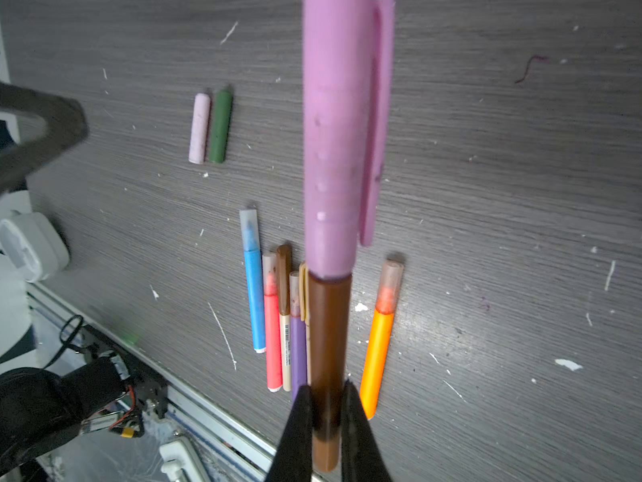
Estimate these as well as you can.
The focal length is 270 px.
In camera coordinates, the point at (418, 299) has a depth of 7.8 in.
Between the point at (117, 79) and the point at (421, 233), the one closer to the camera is the point at (421, 233).
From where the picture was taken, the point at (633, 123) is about 5.2 in away.
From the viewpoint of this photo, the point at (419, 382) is 8.3 in away.
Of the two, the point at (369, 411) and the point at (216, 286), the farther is the point at (216, 286).
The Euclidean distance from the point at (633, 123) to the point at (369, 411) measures 9.5 in.
